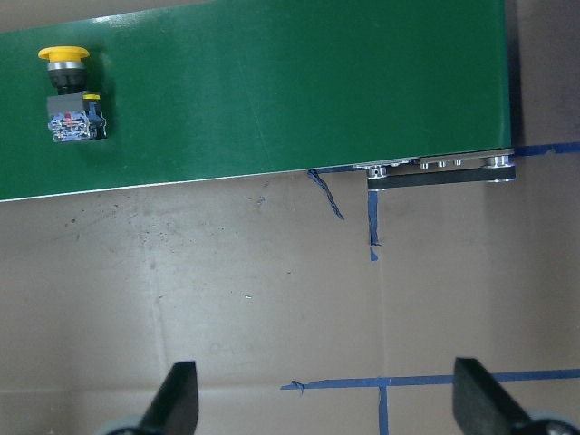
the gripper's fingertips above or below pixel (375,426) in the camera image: above
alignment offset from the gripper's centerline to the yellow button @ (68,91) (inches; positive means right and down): -8.2, -5.7
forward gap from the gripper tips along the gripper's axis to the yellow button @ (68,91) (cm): 22.4
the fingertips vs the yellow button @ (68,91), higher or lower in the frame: lower
